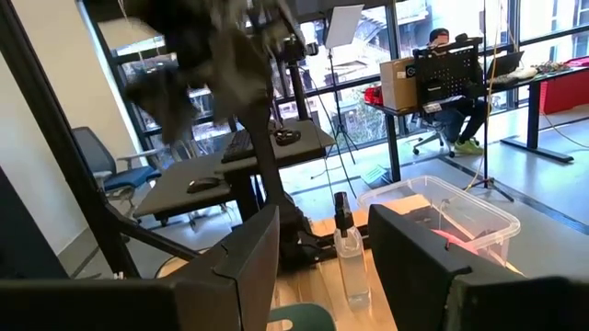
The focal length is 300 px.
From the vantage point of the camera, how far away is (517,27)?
11.318 ft

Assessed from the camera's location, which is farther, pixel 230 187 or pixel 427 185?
pixel 230 187

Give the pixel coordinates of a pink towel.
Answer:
[457, 241]

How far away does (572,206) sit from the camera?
2009 mm

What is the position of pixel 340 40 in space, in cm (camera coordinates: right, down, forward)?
(43.2, -132.0, 315.9)

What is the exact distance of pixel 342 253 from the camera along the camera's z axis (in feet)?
1.67

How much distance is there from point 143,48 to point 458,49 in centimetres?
303.0

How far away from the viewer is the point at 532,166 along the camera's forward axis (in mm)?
2606

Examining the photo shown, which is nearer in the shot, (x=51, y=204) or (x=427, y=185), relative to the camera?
(x=427, y=185)

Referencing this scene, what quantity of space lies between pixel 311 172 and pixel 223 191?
2.46 metres

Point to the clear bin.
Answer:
(450, 216)

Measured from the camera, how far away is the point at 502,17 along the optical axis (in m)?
3.43

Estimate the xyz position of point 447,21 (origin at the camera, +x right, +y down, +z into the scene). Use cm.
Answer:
(172.4, -168.0, 345.6)

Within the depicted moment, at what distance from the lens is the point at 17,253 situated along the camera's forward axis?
79.69 inches

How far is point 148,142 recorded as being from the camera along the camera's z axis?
3.49 m

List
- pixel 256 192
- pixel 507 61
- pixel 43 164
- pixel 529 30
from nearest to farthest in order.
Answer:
pixel 256 192, pixel 507 61, pixel 43 164, pixel 529 30

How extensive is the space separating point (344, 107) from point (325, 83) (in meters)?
0.37

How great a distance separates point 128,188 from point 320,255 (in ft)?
9.12

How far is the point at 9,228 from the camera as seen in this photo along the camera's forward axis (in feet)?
6.57
